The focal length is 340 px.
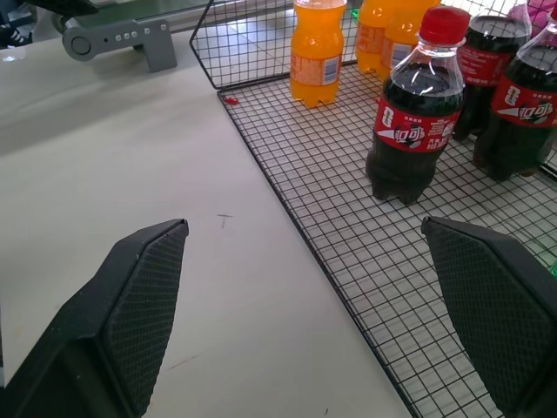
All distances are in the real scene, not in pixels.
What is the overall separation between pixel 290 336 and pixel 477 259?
0.19 meters

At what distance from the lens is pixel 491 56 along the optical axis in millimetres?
308

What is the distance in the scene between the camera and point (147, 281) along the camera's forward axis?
0.07m

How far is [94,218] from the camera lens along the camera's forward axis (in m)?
0.32

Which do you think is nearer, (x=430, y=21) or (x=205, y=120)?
(x=430, y=21)

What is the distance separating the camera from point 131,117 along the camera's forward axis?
0.43 metres

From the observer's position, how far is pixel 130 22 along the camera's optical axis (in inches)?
18.03

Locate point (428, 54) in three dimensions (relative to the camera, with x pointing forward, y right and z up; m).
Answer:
(0.238, 0.107, 0.107)

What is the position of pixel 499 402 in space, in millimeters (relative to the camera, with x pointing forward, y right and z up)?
(67, 45, -39)

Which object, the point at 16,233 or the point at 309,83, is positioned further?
the point at 309,83

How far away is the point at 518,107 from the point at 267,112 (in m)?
0.26

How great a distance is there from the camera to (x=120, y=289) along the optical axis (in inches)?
2.51

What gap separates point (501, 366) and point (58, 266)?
1.020 feet

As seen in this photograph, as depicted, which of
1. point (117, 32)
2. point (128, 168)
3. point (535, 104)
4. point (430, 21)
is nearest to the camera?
point (430, 21)

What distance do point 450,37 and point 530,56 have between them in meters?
0.10

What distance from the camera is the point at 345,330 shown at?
243 millimetres

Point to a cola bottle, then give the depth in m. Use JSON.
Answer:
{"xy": [414, 117], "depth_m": 0.253}

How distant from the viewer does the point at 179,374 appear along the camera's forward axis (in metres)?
0.23
